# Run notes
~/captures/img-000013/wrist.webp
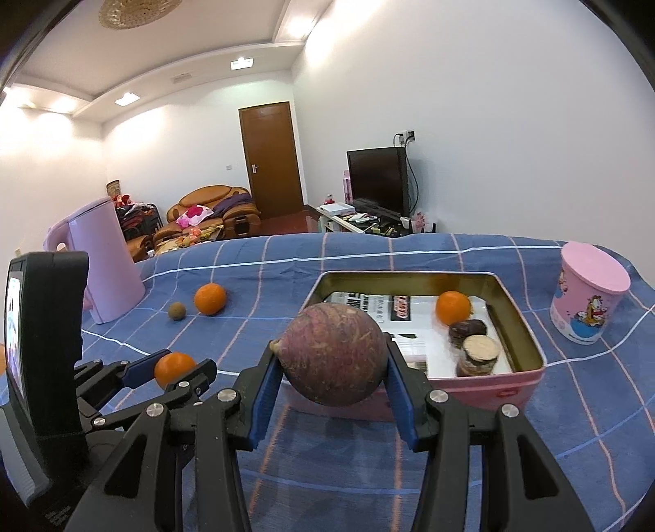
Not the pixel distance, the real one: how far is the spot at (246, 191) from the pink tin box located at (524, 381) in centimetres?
403.8 cm

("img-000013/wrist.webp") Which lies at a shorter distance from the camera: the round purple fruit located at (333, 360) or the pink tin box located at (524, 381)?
The round purple fruit

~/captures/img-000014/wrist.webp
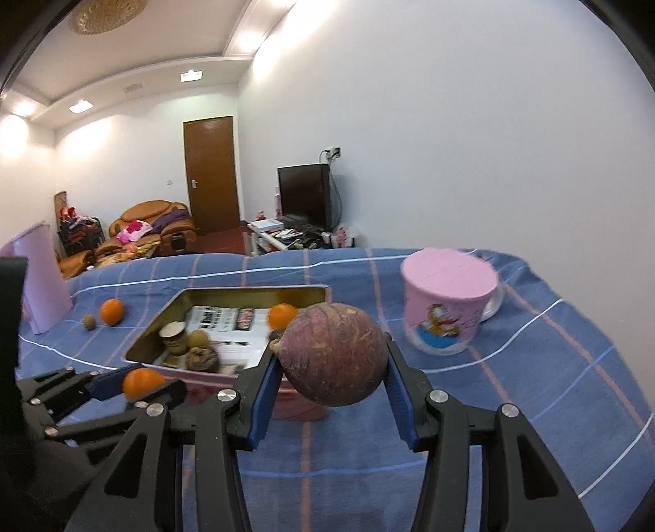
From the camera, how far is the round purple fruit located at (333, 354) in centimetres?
8.9 cm

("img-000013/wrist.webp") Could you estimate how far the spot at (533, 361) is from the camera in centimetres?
13.8 cm

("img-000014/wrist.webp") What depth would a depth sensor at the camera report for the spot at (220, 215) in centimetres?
406.4 cm

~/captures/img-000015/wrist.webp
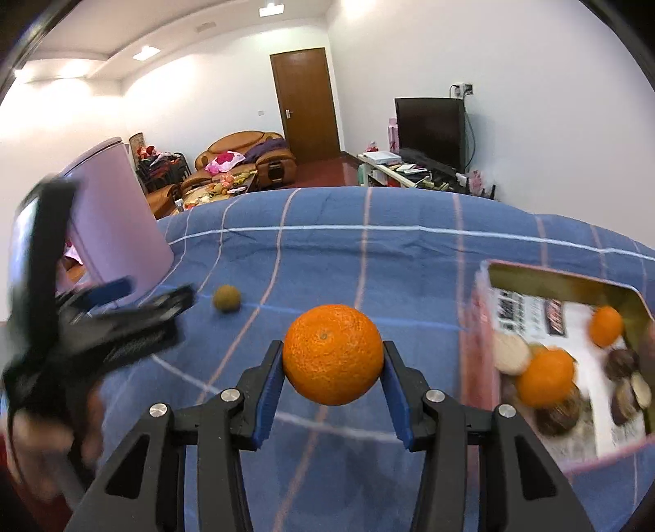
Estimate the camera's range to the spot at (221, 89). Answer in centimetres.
280.3 cm

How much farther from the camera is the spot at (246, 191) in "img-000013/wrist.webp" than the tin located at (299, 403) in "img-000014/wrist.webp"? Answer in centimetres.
342.4 cm

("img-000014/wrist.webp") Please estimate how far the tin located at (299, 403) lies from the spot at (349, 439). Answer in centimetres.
4.8 cm

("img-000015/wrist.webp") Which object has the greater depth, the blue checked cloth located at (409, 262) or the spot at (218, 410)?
The blue checked cloth located at (409, 262)

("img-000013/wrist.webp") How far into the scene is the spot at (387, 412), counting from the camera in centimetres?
15.7 cm

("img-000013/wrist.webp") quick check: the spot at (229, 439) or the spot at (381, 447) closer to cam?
The spot at (229, 439)

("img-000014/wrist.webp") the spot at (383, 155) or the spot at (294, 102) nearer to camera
The spot at (383, 155)

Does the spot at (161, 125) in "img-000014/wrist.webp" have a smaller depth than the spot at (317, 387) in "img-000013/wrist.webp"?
No

